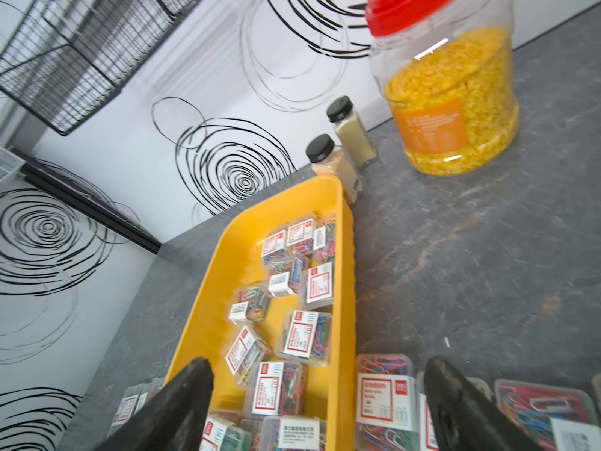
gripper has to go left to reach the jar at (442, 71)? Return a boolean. False
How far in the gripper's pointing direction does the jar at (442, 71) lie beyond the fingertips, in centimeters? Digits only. 22.2
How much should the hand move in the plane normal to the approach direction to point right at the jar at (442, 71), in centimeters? 11.9 right, 10.3 up
